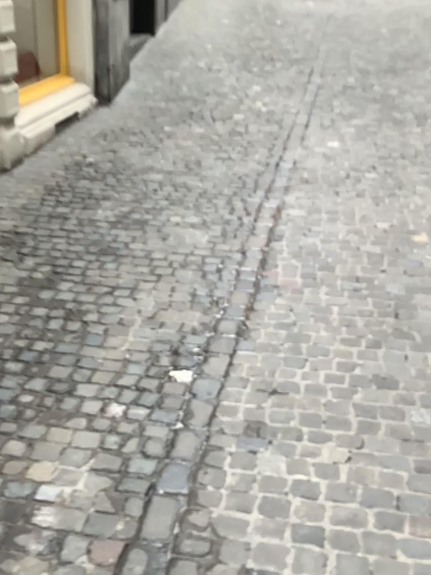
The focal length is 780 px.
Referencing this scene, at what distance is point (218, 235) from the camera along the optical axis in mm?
4440

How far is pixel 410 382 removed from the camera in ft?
10.1

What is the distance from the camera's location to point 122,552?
2.20 meters

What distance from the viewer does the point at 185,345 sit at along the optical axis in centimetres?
334

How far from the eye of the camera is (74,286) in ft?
12.5

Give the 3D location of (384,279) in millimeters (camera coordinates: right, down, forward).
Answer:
(848, -41, 3962)

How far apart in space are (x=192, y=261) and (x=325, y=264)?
0.70 meters

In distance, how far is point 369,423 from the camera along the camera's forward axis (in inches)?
111

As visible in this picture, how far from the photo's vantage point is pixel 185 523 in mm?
2325

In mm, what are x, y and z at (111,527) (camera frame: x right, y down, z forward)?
(-310, 714, 2298)

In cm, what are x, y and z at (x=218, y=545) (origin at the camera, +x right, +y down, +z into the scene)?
(1, 74, 224)

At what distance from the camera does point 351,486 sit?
2.49 meters

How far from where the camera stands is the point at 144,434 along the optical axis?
2.74 m
